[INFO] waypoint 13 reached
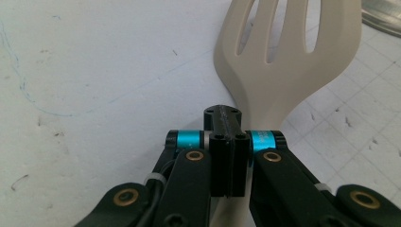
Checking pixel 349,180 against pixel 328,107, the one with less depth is pixel 349,180.
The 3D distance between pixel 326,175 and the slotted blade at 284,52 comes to 6.7 cm.
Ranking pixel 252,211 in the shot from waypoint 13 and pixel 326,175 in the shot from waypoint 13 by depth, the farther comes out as pixel 326,175 in the shot from waypoint 13.
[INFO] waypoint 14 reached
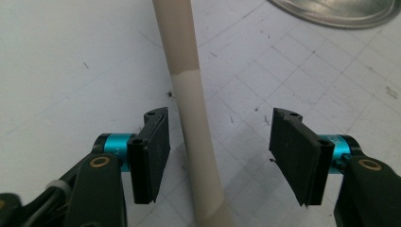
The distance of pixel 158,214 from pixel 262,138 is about 6.7 cm.
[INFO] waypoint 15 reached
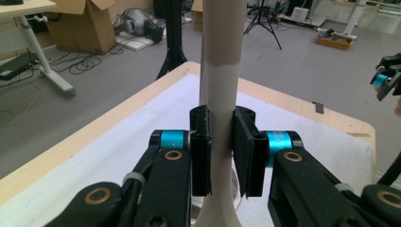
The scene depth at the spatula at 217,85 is 8.5 cm.
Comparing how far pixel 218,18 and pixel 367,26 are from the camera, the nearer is pixel 218,18.
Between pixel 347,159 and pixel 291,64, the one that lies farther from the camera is pixel 291,64.
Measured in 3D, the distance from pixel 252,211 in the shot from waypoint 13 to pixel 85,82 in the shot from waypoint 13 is 11.7 cm.
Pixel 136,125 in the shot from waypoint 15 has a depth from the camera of 46.9 cm.
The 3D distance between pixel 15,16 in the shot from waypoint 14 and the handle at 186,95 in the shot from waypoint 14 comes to 14.4 cm.
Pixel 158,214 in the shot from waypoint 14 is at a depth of 9.7 cm.
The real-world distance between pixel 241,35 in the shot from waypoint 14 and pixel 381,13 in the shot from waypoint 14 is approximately 11.9 cm.
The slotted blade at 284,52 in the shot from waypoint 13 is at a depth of 9.7 cm.
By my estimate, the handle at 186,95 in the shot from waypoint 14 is 9.3 cm from the camera.
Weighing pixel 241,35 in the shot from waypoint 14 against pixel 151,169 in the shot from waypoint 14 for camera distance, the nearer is pixel 151,169 in the shot from waypoint 14.
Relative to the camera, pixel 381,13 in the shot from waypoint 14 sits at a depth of 16.5 cm.
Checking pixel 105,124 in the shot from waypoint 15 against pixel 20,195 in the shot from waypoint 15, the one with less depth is pixel 20,195 in the shot from waypoint 15.
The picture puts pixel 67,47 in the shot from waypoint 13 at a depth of 13.9 cm.
